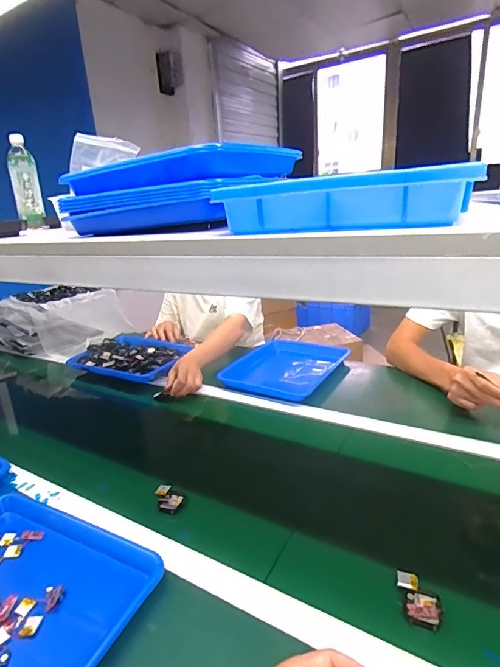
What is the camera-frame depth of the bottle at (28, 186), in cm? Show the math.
Edge pixels: (14, 133), (36, 228)
Actual size across the line of sight ≈ 24.4 cm
Size in the image = √((36 - 14)² + (228 - 133)²) = 98 px
Focal length ≈ 410 px
Depth = focal length · actual size / size in the image = 410 · 24.4 / 98 = 102.1 cm
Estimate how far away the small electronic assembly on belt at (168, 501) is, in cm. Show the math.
Edge pixels: (155, 496), (185, 496)
Actual size across the line of sight ≈ 4.8 cm
Size in the image = 185 - 155 = 30 px
Depth = focal length · actual size / size in the image = 410 · 4.8 / 30 = 65.6 cm
